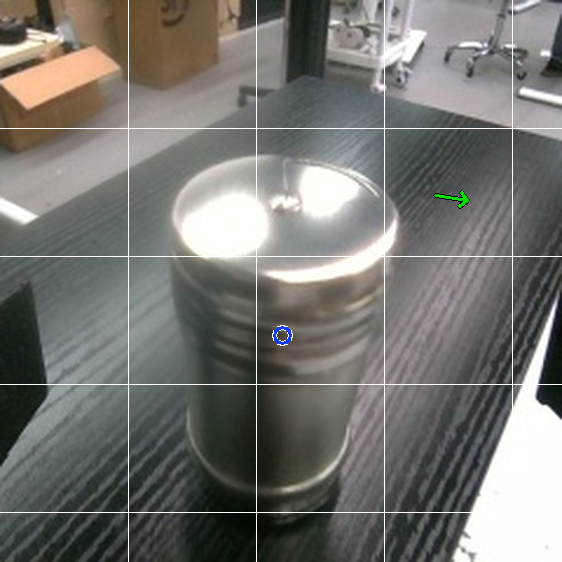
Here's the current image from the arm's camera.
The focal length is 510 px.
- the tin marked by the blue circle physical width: 3.5 cm
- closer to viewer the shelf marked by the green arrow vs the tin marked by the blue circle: the tin
